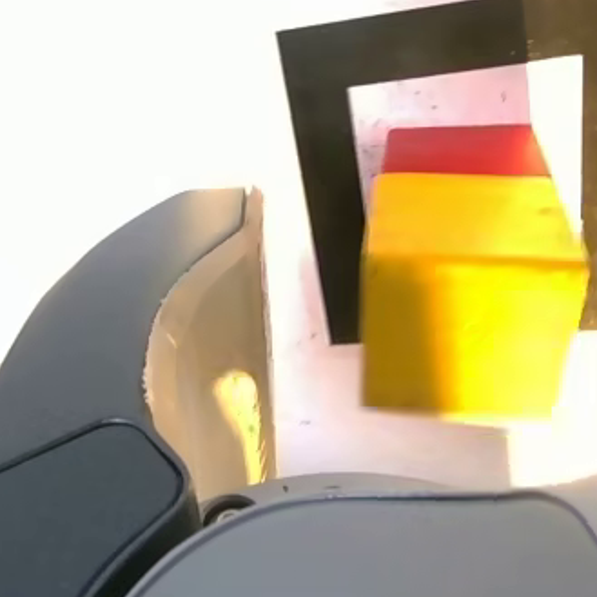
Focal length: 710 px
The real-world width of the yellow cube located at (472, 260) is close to 40 millimetres.
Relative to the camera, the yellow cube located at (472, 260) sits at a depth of 132 millimetres.
